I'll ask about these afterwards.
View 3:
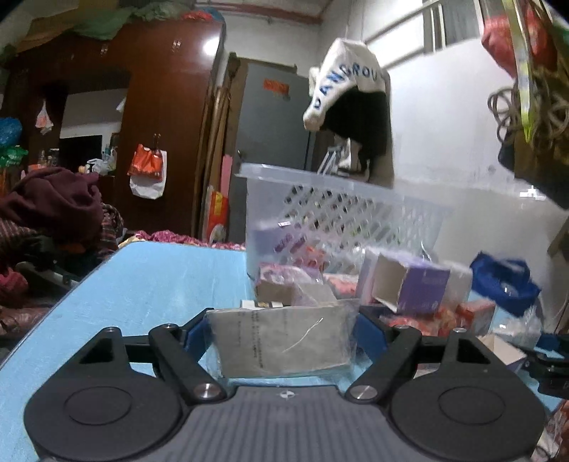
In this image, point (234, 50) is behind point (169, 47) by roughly 1.9 ft.
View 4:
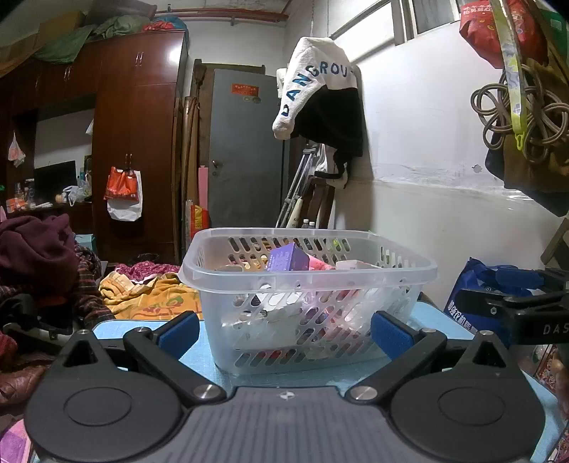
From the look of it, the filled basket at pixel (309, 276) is 0.7 ft from the camera.
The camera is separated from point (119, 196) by 6.1 ft.
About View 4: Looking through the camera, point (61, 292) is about 2.0 ft away.
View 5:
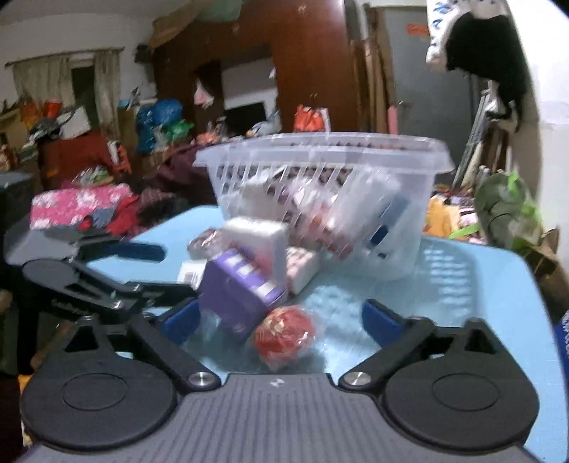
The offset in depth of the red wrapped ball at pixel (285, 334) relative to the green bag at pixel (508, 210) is -1.6 ft.
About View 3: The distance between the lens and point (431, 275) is 0.6 ft.
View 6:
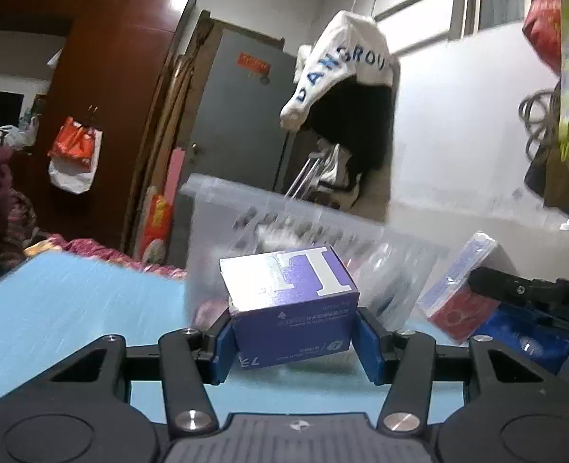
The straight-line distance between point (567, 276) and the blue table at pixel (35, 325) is 3.0 ft.
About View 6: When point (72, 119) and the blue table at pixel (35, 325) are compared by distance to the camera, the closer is the blue table at pixel (35, 325).
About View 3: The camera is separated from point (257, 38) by 7.4 ft.
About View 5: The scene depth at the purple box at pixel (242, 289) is 0.6 ft.
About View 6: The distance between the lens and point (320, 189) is 5.8 ft.
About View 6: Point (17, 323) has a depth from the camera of 0.6 ft.
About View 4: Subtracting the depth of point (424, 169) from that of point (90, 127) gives 2.8 ft.
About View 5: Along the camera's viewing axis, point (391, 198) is 0.7 ft out.
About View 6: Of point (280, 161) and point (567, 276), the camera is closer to point (567, 276).
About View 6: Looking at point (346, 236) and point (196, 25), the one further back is point (196, 25).
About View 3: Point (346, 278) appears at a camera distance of 0.9 ft.
